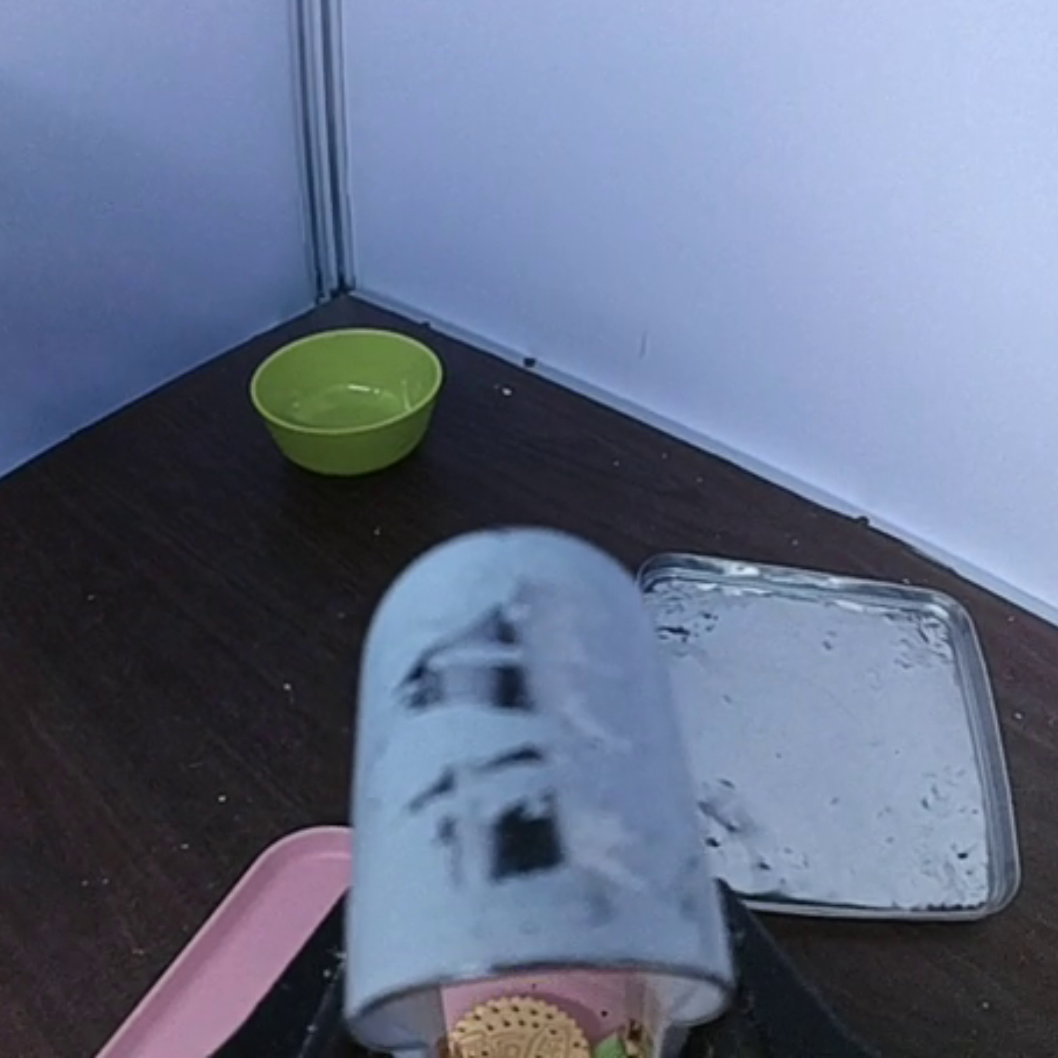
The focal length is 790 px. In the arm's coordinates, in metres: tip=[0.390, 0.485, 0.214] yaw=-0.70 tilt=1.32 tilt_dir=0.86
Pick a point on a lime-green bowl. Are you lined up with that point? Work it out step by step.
Lime-green bowl: pixel (345, 396)
Going straight down, the gripper lands: below the image
Gap right in the image: about -0.113 m
Gap up in the image: about 0.393 m
Image right, in the arm's axes = (cos(yaw), sin(yaw)) = (cos(-0.70), sin(-0.70)) = (0.765, -0.644)
Image up, in the arm's axes = (-sin(yaw), cos(yaw)) = (0.644, 0.765)
Move = gap right * image right + gap up * image up = -0.113 * (0.765, -0.644) + 0.393 * (0.644, 0.765) = (0.167, 0.373) m
Target = tip + move = (0.390, 0.485) + (0.167, 0.373) = (0.557, 0.858) m
Length of the move = sqrt(0.167^2 + 0.373^2) = 0.409 m
Lined up (within 0.02 m)? 0.409 >= 0.02, so no
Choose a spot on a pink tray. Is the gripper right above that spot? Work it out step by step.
Pink tray: pixel (247, 942)
Going straight down, the gripper lands: below the image
Gap right in the image: about -0.100 m
Gap up in the image: about 0.055 m
Image right, in the arm's axes = (cos(yaw), sin(yaw)) = (cos(-0.70), sin(-0.70)) = (0.765, -0.644)
Image up, in the arm's axes = (-sin(yaw), cos(yaw)) = (0.644, 0.765)
Move = gap right * image right + gap up * image up = -0.100 * (0.765, -0.644) + 0.055 * (0.644, 0.765) = (-0.041, 0.106) m
Target = tip + move = (0.390, 0.485) + (-0.041, 0.106) = (0.349, 0.591) m
Length of the move = sqrt((-0.041)^2 + 0.106^2) = 0.114 m
Lined up (within 0.02 m)? 0.114 >= 0.02, so no
